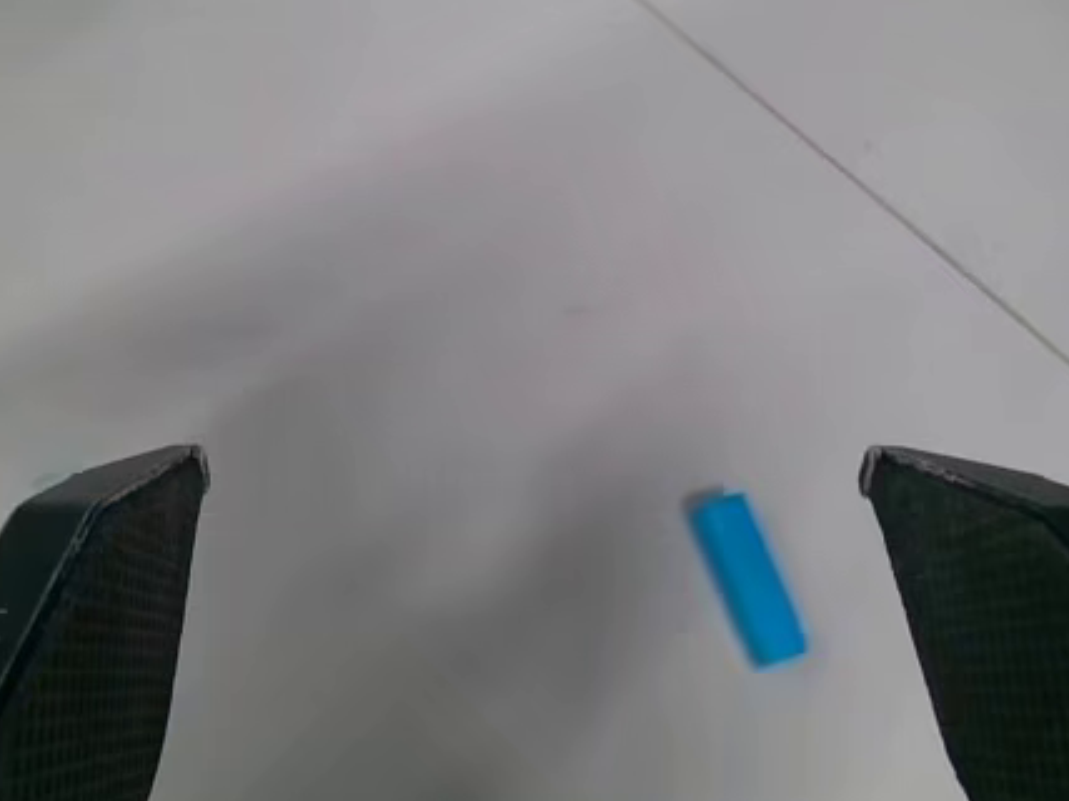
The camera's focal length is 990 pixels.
Question: How big is the cap along its longest side?
Answer: around 3.7 centimetres

Question: Estimate the distance from the camera to the cap.
Answer: around 18.3 centimetres

Question: I'm about to grab the cap. How wide is it?
Answer: around 1.3 centimetres

